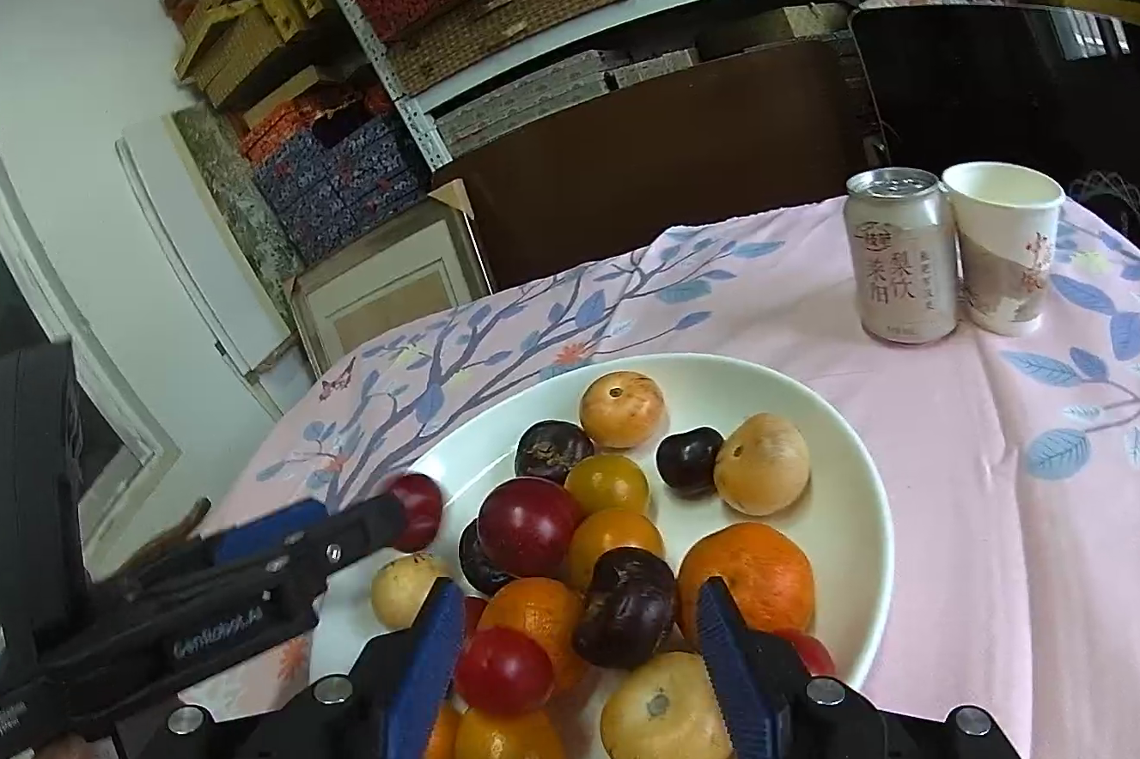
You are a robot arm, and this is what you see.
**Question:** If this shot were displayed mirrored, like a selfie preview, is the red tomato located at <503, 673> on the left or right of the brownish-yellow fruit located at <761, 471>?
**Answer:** right

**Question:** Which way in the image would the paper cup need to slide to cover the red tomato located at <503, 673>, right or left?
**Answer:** left

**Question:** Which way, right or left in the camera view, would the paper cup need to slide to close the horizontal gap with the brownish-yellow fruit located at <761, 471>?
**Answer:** left

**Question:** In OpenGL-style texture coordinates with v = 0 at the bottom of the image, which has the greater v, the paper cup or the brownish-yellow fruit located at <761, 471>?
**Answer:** the paper cup

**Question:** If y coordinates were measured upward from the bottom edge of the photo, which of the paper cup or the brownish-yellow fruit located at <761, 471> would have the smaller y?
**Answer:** the brownish-yellow fruit

